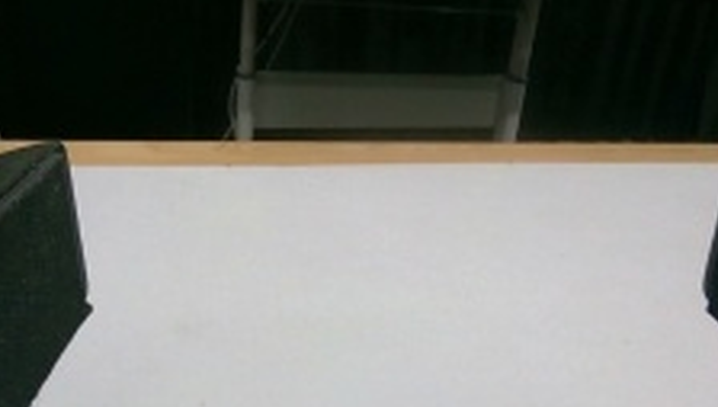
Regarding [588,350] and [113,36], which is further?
[113,36]

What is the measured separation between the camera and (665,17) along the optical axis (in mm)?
2432

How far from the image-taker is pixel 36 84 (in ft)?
6.21

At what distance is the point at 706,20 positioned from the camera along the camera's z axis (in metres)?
2.46

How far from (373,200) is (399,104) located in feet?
4.79

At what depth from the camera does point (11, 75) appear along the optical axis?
1872 millimetres

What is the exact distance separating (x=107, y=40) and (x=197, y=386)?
5.988 ft

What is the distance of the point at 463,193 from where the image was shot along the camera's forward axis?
0.46 metres

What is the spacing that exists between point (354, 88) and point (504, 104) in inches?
15.92

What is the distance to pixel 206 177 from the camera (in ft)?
1.45

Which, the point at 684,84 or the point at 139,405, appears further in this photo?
the point at 684,84

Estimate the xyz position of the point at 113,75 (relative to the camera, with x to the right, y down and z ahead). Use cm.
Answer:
(-68.4, -35.8, 192.6)

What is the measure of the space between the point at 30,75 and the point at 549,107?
1682mm

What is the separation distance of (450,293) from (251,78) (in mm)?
1420

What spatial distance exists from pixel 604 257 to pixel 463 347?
5.30 inches

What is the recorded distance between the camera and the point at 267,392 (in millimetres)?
259

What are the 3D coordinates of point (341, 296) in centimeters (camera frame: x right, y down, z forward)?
(-0.8, 4.3, 32.5)

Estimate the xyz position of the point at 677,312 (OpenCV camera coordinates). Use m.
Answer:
(0.156, 0.053, 0.342)

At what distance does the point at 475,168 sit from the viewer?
1.676ft

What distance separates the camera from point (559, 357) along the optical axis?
29.8cm

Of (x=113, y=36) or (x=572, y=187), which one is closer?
(x=572, y=187)

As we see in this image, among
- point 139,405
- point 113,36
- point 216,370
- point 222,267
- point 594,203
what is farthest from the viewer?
point 113,36

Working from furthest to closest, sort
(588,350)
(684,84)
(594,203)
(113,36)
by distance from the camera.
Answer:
(684,84) > (113,36) > (594,203) > (588,350)
